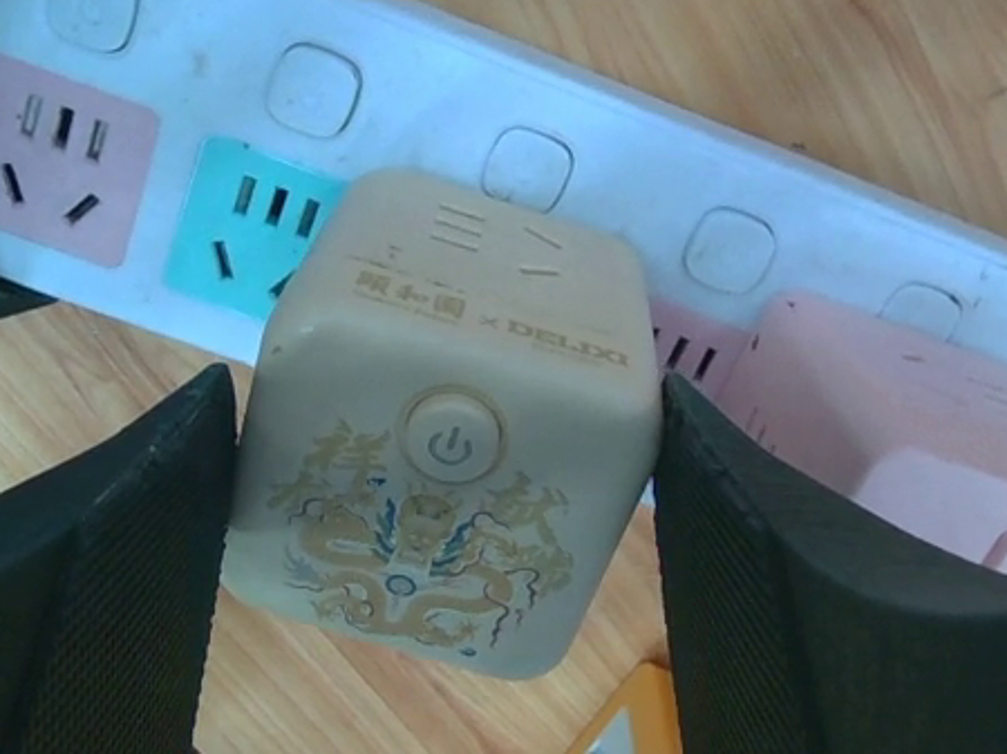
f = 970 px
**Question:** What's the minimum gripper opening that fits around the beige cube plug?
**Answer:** 5.4cm

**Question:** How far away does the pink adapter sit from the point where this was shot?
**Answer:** 13.7cm

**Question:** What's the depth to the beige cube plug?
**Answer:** 12.5cm

